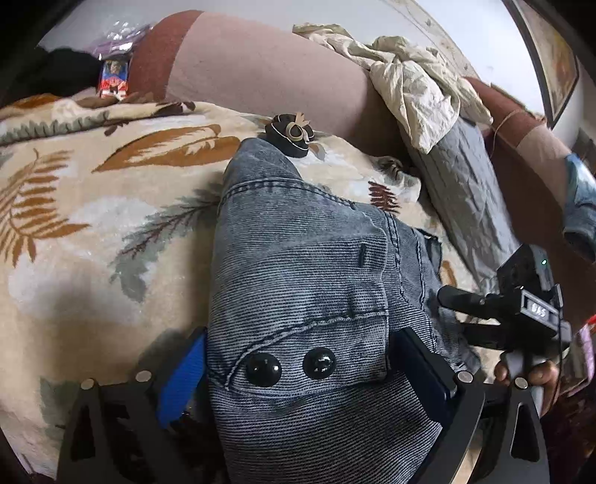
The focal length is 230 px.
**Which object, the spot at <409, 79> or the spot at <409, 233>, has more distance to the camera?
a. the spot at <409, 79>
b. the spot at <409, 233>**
a. the spot at <409, 79>

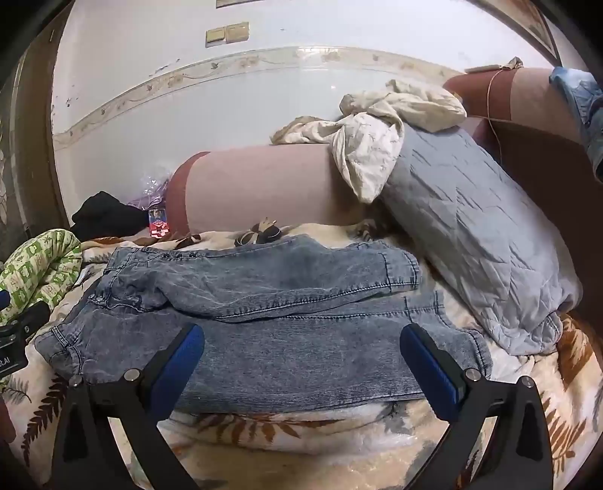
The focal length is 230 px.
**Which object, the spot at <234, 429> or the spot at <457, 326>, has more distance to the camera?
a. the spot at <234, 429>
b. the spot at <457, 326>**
b. the spot at <457, 326>

